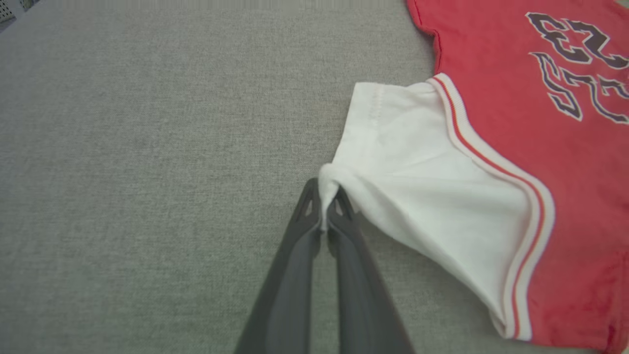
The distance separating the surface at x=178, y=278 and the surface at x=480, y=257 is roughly 15 centimetres.
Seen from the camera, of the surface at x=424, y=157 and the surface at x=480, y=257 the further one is the surface at x=424, y=157.
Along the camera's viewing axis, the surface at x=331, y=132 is 15 centimetres out.
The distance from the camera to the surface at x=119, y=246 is 11 centimetres.
